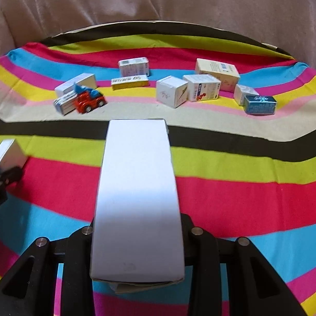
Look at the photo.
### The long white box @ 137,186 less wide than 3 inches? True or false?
true

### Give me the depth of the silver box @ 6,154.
around 6.0 inches

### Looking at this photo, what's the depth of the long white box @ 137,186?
around 3.0 inches

